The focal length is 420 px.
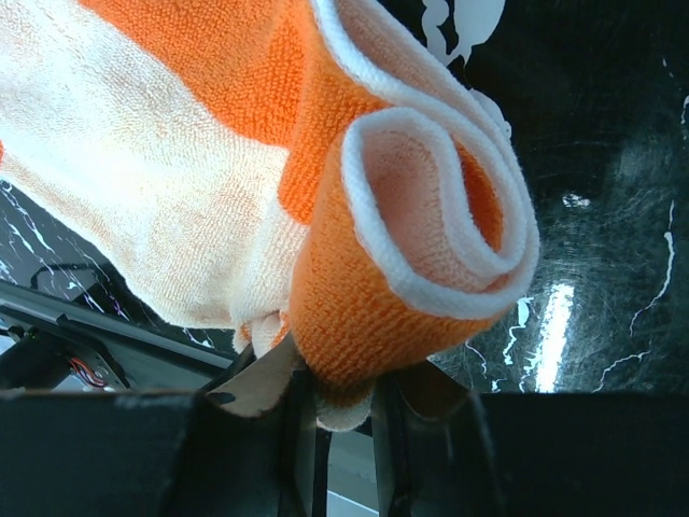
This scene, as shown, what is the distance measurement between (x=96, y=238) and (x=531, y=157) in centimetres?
21.6

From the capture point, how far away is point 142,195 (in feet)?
0.621

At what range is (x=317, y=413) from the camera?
0.110 m

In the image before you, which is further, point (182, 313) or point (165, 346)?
point (165, 346)

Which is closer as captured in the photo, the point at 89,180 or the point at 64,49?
the point at 64,49

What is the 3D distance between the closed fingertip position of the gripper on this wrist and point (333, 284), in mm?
64

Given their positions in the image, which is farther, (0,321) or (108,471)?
(0,321)

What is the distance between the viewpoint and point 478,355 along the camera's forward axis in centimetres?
19.0

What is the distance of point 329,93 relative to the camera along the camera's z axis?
0.332ft

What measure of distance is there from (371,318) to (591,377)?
0.131m

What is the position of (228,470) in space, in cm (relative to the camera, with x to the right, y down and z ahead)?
(-1.3, 2.2, 4.4)

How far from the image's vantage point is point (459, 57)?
0.118 m

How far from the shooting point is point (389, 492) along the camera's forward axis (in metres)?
0.072

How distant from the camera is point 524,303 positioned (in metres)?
0.161

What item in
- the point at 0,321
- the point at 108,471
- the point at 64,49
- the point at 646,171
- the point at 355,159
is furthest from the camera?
the point at 0,321

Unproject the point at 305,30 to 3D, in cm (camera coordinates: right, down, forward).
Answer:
(-1.1, -5.8, 10.4)

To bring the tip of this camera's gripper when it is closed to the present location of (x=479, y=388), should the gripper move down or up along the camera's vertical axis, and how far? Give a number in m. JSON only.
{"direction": "down", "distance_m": 0.041}

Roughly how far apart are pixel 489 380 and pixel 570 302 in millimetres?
63

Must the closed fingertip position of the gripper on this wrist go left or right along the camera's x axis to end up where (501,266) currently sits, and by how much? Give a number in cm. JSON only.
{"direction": "right", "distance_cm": 3.2}

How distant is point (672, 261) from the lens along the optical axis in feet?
0.416

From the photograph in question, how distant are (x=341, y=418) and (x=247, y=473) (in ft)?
0.213

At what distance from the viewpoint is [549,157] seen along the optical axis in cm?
12.4

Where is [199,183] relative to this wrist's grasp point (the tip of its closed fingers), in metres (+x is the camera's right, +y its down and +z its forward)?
(-0.058, -0.051, 0.020)

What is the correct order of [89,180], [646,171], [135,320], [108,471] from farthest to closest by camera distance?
1. [135,320]
2. [89,180]
3. [646,171]
4. [108,471]

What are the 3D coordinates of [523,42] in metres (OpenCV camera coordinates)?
(0.046, -0.058, 0.109)

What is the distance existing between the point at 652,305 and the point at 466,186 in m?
0.093

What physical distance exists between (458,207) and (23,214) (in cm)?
35.3
